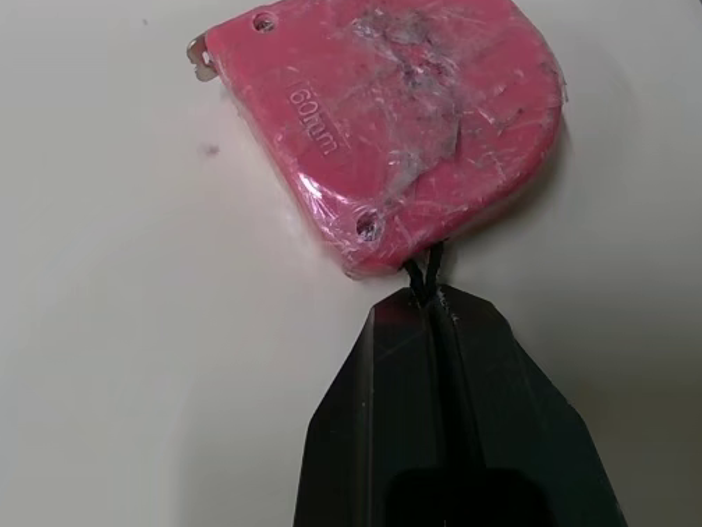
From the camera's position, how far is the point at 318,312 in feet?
0.333

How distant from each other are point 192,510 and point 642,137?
0.380ft

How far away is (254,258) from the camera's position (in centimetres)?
10.6

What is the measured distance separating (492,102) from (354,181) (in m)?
0.030

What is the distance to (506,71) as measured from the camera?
9.9cm

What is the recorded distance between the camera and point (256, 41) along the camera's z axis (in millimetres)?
103

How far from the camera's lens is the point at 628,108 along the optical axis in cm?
11.7

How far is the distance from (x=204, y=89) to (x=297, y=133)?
0.037 metres

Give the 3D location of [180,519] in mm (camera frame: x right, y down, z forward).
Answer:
(-28, 43, 91)

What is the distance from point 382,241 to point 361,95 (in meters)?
0.028

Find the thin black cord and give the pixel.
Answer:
[414, 271]

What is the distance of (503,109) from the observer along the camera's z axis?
97mm

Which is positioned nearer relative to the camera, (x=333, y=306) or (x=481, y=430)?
(x=481, y=430)

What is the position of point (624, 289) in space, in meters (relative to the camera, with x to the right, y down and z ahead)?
(0.053, 0.005, 0.102)

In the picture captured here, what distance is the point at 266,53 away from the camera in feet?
0.335

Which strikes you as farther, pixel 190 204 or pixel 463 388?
pixel 190 204

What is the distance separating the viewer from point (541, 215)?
10.8 cm
